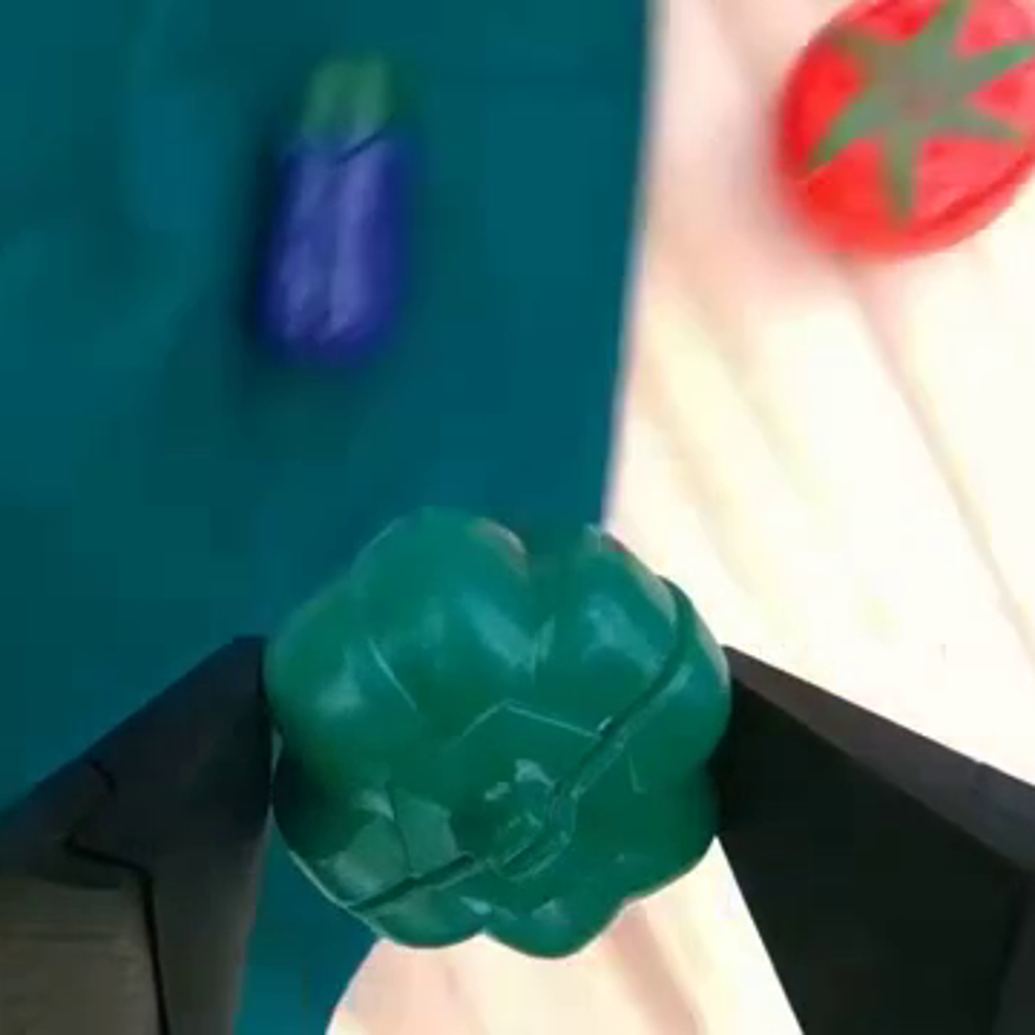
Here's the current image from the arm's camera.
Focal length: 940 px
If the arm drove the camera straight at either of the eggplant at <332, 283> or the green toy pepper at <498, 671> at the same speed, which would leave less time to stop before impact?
The green toy pepper.
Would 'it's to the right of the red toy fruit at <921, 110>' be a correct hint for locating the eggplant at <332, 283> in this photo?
No.
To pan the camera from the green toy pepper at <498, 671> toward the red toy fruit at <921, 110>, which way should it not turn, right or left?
Left.
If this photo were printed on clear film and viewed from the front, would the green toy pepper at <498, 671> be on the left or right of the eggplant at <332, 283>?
Right.
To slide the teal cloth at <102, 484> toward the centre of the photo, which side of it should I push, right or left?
Left.
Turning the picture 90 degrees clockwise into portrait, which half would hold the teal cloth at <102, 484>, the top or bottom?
Top.
